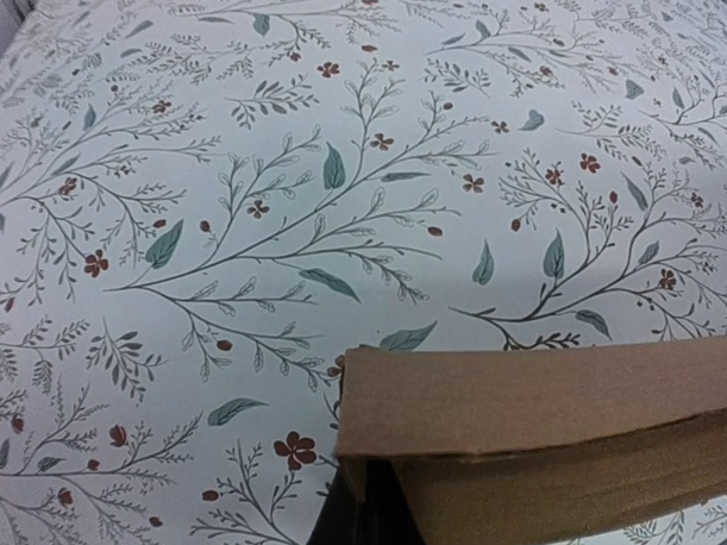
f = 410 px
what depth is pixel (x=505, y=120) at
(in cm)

Looks like 25.5 cm.

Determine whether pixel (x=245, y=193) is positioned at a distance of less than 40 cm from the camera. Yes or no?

Yes

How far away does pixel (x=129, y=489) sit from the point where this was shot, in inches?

It's 6.6 in away.

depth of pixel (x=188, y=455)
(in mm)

It's about 177 mm away.

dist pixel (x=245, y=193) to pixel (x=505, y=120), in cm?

That's roughly 17.9 cm.

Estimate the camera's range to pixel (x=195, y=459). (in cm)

The camera is 17.7 cm from pixel (x=195, y=459).

